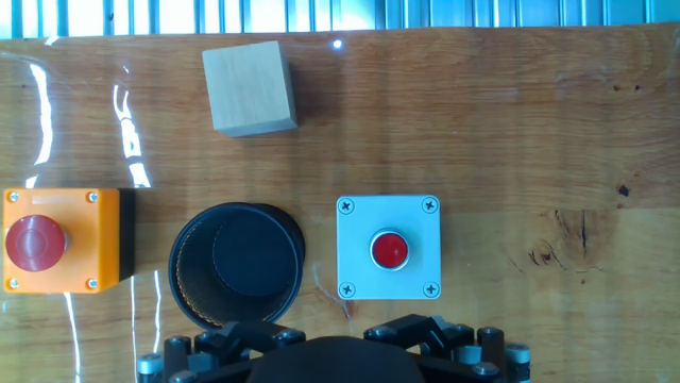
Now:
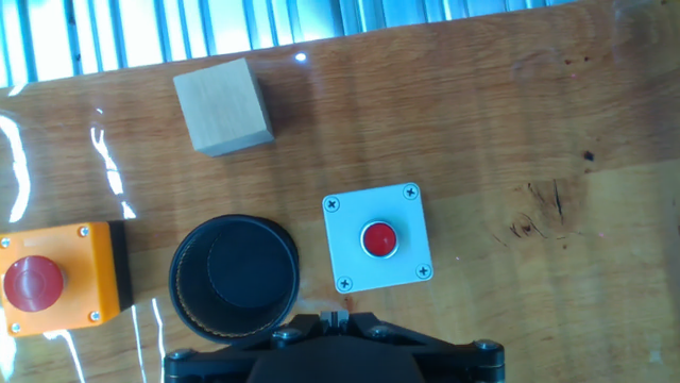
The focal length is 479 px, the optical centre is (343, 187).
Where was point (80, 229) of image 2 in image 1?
[89, 194]
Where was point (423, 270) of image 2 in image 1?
[431, 288]
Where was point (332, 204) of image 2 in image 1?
[346, 206]
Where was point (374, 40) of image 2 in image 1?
[415, 38]
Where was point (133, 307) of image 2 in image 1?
[132, 279]
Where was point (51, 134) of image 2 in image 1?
[75, 92]
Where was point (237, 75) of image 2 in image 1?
[268, 57]
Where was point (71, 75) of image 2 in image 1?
[102, 34]
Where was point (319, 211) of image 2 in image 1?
[332, 208]
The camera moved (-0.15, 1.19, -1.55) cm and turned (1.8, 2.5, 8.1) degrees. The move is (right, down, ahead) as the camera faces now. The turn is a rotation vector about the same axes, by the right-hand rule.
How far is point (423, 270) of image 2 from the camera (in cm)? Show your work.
Match in image 1: (431, 288)
Lens distortion: small
With the camera's turn undone = (431, 288) rotated by (-1.8, -2.5, -8.1) degrees = (424, 291)
Shift in y = 291 - 270 = 21 px
Pixels from centre = 291 - 187 = 104 px
Depth = (focal length * move down - pixels from centre * move ahead) / shift = (479 * 1.19 - 104 * (-1.55)) / 21 = (570.01 - (-161.2)) / 21 = 731.21 / 21 = 34.8 cm
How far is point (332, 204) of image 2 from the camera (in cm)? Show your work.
Match in image 1: (346, 206)
Lens distortion: small
With the camera's turn undone = (346, 206) rotated by (-1.8, -2.5, -8.1) degrees = (329, 222)
Shift in y = 222 - 204 = 18 px
Pixels from centre = 222 - 187 = 35 px
Depth = (focal length * move down - pixels from centre * move ahead) / shift = (479 * 1.19 - 35 * (-1.55)) / 18 = (570.01 - (-54.25)) / 18 = 624.26 / 18 = 34.7 cm
